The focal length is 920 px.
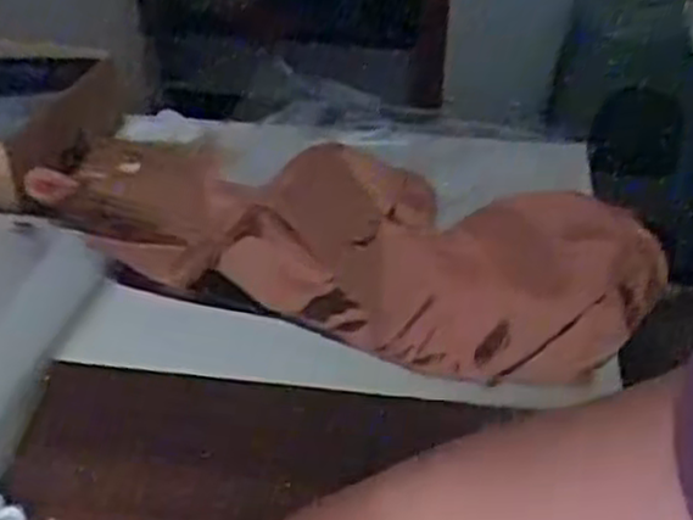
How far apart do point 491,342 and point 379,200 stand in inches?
7.22

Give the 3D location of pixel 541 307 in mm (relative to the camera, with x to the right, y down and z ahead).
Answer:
(139, 34, 663)

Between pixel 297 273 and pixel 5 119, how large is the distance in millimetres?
319

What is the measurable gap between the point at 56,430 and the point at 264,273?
0.216 meters

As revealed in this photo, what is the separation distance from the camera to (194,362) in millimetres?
593

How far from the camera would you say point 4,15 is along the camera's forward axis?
0.770m

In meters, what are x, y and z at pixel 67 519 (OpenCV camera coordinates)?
(-0.147, 0.137, 0.481)

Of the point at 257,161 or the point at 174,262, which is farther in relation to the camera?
the point at 257,161

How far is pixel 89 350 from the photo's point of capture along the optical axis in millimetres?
595

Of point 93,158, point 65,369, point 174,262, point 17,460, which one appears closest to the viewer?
point 17,460

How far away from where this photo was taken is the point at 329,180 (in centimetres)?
75.0

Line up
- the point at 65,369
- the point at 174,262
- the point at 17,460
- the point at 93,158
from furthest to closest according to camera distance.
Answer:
the point at 93,158 → the point at 174,262 → the point at 65,369 → the point at 17,460

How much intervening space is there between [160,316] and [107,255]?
0.074m

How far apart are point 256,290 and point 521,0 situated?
310 mm

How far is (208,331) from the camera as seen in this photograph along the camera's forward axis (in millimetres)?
614

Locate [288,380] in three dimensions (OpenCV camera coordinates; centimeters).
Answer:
(-3.7, 7.6, 58.2)

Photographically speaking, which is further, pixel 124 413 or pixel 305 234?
pixel 305 234

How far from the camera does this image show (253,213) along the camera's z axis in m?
0.705

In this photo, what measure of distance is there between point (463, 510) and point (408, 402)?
0.773 feet

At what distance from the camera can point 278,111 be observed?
875 mm

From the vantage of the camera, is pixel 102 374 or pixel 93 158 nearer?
pixel 102 374

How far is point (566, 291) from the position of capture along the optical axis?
2.197 feet

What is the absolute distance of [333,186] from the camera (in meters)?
0.747
